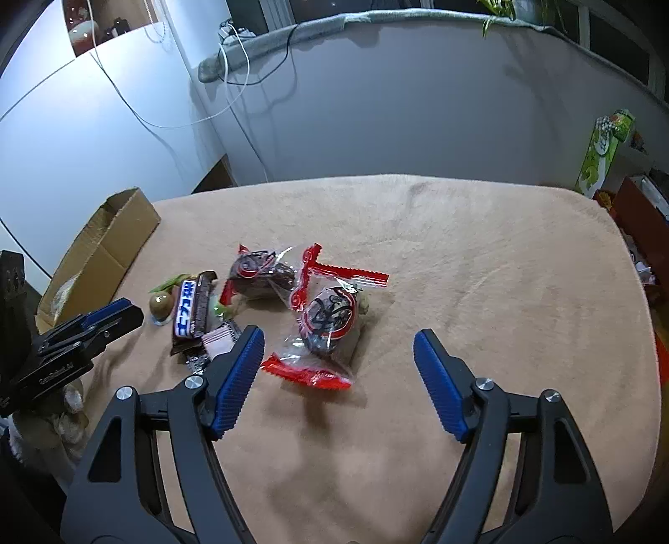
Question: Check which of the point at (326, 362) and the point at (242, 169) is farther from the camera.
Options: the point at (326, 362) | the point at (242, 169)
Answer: the point at (242, 169)

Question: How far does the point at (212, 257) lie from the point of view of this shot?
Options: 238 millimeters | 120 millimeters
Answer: 238 millimeters

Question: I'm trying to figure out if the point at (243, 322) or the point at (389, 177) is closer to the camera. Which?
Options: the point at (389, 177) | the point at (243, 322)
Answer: the point at (243, 322)

